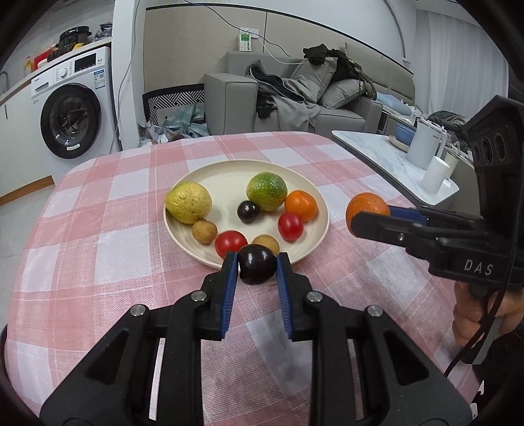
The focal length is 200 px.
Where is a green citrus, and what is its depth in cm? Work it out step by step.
Position in the image: (267, 191)
Edge pixels: (252, 177), (282, 203)
Size in pixels = √((282 - 252)² + (203 - 177)²) = 40 px
Real size ≈ 4.7 cm
Distance from the camera = focal length · real size / size in pixels = 200 · 4.7 / 40 = 23.5 cm
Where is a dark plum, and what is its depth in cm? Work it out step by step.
Position in the image: (256, 269)
Edge pixels: (256, 244), (259, 284)
Size in pixels = √((259 - 256)² + (284 - 244)²) = 40 px
Real size ≈ 2.4 cm
Distance from the camera = focal length · real size / size in pixels = 200 · 2.4 / 40 = 12.0 cm
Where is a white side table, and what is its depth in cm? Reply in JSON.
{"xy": [377, 154], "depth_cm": 72.8}
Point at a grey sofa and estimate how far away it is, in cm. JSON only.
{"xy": [333, 121], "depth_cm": 124.4}
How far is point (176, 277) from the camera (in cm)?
17.7
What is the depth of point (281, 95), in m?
1.079
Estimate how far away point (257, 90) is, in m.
1.026
